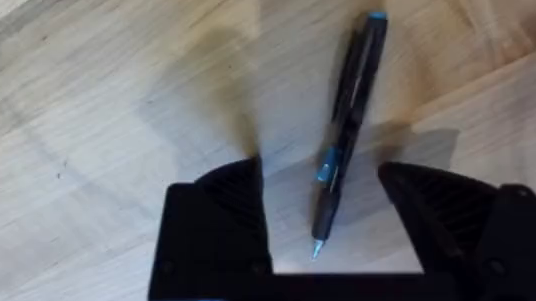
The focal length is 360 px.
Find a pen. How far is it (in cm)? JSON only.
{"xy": [360, 62], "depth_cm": 17.4}
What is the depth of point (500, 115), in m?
0.197
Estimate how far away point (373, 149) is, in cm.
20.4
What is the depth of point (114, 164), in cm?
20.7
